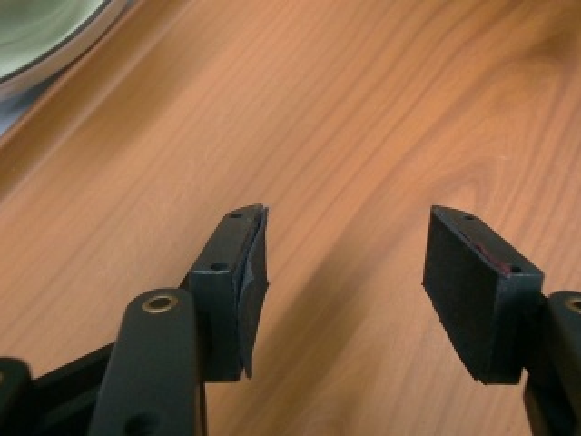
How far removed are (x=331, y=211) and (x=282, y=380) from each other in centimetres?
6.0

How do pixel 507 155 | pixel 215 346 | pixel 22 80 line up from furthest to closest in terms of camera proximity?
1. pixel 507 155
2. pixel 22 80
3. pixel 215 346

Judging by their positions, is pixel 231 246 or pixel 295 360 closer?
pixel 231 246

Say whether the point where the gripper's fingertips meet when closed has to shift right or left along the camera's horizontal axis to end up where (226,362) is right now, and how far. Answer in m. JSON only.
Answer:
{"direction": "left", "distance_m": 0.027}

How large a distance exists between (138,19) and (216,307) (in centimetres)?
12.9

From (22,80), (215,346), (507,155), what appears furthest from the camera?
(507,155)

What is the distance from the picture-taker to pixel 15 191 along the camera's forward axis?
0.464 ft

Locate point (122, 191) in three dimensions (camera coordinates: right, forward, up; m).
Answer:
(-0.060, 0.143, 0.009)

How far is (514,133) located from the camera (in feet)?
0.502

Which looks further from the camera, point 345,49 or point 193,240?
point 345,49

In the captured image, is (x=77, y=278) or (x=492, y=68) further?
(x=492, y=68)

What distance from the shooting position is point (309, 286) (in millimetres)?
136

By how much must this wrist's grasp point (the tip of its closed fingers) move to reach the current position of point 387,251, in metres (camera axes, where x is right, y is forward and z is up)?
(0.020, 0.027, -0.004)

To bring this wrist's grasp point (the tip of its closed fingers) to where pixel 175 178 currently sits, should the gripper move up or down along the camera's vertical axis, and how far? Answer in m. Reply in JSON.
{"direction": "up", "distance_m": 0.022}

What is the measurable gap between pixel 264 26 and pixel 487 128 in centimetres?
9.9

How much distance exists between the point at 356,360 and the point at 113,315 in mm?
82

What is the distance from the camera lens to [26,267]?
5.33 inches

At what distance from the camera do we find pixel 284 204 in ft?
0.471

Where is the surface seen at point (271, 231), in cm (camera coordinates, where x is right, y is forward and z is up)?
(-0.7, 14.0, -0.5)

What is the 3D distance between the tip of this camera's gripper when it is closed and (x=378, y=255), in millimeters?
32

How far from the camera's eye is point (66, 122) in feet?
0.480

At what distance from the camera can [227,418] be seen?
12.5 centimetres

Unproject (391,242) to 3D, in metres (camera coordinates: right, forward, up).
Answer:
(0.036, 0.141, -0.009)

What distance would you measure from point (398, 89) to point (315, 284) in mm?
85

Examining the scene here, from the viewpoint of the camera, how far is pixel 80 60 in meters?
0.143

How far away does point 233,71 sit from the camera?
15.7 cm

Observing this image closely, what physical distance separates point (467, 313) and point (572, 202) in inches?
3.99
